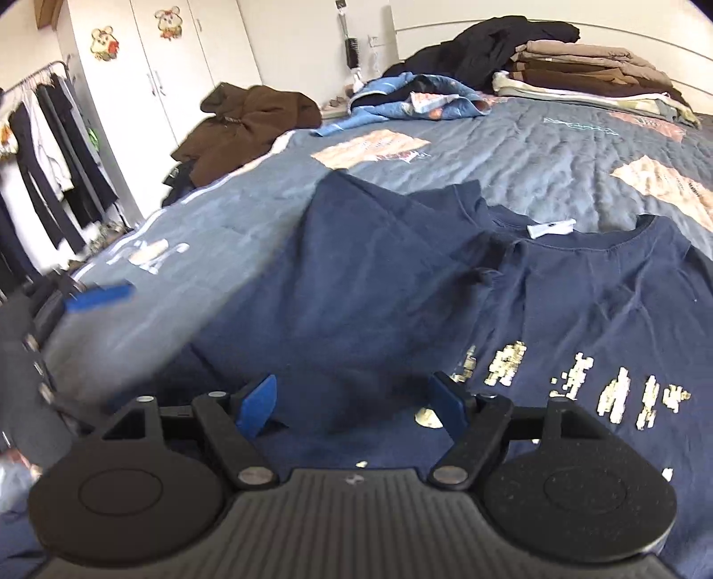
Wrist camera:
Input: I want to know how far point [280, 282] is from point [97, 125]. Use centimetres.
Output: 190.3 cm.
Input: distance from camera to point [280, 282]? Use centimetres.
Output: 25.2 cm.
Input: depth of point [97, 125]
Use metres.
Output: 1.217 m.
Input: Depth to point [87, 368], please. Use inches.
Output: 10.3 in.
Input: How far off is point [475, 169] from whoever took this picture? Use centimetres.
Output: 39.9 cm.
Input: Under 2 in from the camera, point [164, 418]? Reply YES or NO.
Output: NO.
